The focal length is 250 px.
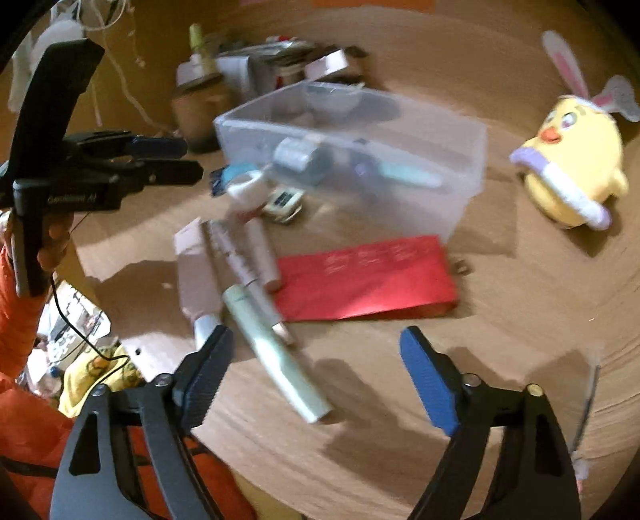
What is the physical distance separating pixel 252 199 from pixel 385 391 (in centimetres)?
18.6

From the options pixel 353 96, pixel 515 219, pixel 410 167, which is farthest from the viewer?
pixel 353 96

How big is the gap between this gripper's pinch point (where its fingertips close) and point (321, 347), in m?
0.03

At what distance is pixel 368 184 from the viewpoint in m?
0.19

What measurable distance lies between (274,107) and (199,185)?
0.461ft

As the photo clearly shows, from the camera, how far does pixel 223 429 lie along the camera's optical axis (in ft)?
0.41

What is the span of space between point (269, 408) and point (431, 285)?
0.13 m

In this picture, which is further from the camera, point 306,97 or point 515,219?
point 306,97

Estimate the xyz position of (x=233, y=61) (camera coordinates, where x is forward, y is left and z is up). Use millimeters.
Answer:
(266, 127, 315)

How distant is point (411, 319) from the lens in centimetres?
16.3

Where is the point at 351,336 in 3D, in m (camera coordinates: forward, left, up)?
(0.160, -0.024, -0.047)

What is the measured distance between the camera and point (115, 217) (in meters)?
0.27

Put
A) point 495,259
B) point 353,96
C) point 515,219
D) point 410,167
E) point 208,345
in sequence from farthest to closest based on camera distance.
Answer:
point 353,96, point 515,219, point 495,259, point 410,167, point 208,345

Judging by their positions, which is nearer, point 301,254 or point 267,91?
point 301,254

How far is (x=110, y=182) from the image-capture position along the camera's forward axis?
0.311 ft

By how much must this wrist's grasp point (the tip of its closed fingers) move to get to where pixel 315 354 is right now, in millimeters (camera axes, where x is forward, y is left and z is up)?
(25, 1, -21)

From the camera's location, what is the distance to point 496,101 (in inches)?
9.43

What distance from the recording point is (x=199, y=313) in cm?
15.9

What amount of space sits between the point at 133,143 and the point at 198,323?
16.6cm

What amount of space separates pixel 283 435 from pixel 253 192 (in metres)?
0.19

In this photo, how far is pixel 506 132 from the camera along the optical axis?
0.867 feet

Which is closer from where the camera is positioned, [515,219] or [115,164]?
[115,164]

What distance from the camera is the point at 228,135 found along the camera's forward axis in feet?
0.75

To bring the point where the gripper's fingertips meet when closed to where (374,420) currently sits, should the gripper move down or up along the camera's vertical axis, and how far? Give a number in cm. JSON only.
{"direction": "down", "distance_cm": 5.7}

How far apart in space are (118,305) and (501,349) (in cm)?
33.8

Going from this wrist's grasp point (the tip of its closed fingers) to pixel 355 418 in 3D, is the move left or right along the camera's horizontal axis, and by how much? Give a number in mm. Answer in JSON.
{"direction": "right", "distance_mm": 23}

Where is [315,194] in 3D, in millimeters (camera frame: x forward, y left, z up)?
(235, 0, 70)
